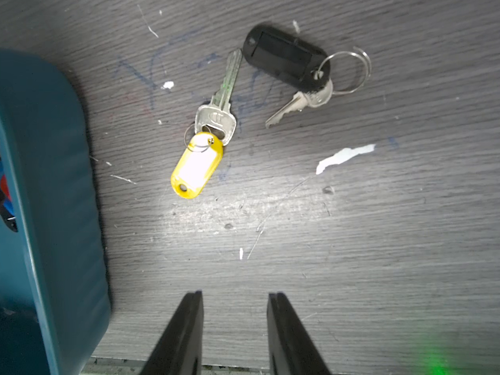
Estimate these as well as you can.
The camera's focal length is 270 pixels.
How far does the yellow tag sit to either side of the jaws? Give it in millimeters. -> Left by 27 millimetres
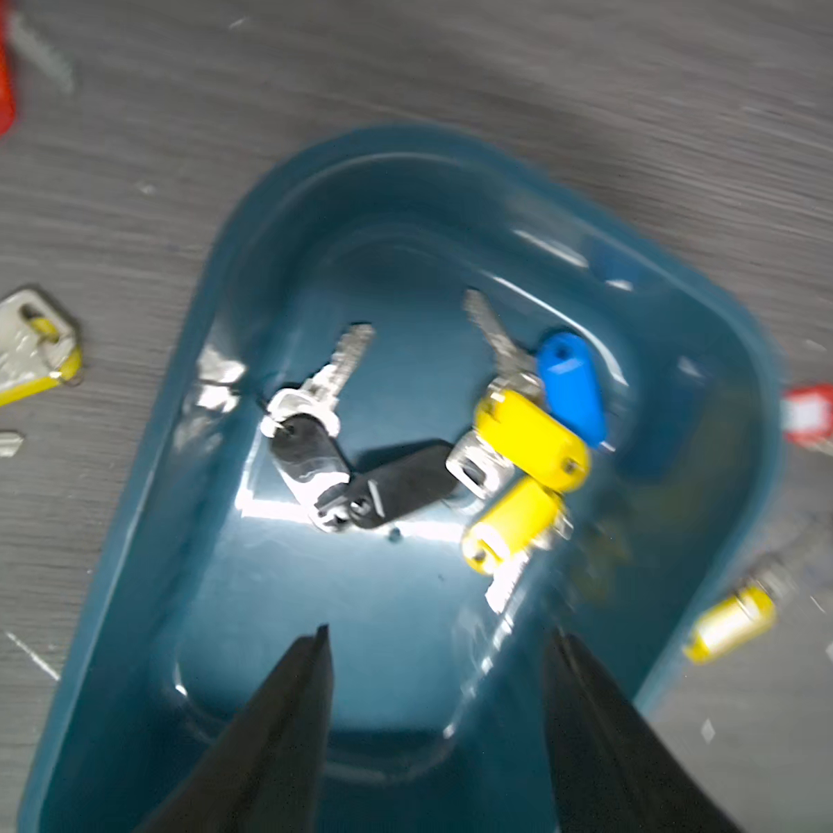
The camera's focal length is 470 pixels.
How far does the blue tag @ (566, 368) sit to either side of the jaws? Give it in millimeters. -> Right by 54 millimetres
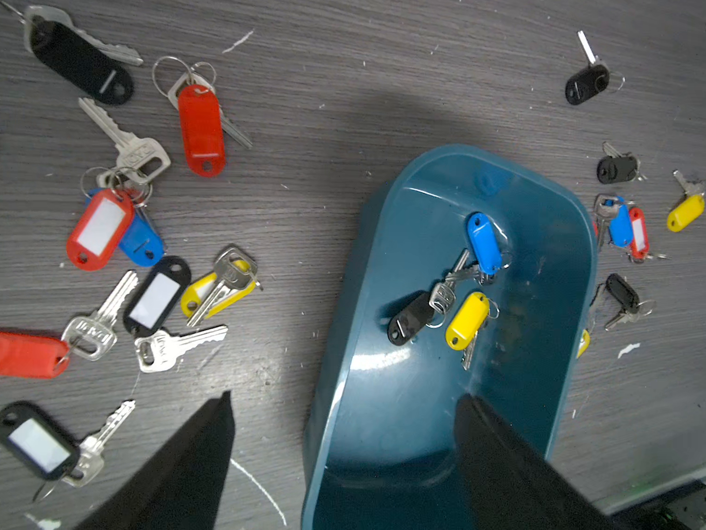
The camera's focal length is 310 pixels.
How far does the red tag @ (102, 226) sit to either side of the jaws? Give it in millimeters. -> Left by 128 millimetres
